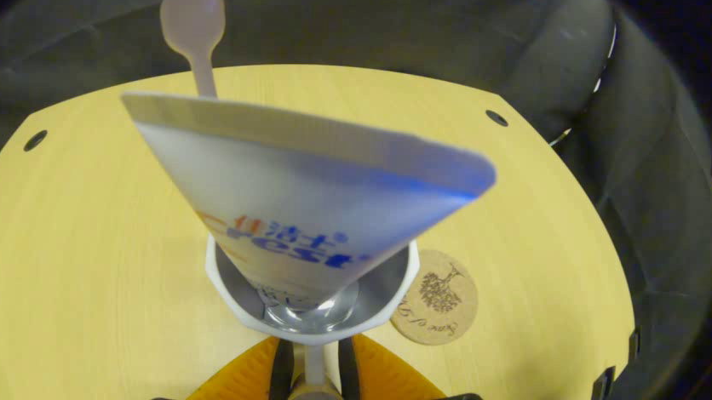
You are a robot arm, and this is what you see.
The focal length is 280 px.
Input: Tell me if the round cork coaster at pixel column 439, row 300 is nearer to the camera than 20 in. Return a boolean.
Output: True
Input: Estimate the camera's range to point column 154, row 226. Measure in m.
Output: Point column 154, row 226 sits about 0.214 m away.
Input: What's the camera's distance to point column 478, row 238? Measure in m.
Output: Approximately 0.312 m.
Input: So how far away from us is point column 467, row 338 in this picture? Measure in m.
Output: That's 0.228 m.
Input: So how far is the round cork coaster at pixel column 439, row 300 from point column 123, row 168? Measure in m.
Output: Close to 0.402 m.
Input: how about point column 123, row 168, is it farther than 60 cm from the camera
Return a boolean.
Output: False
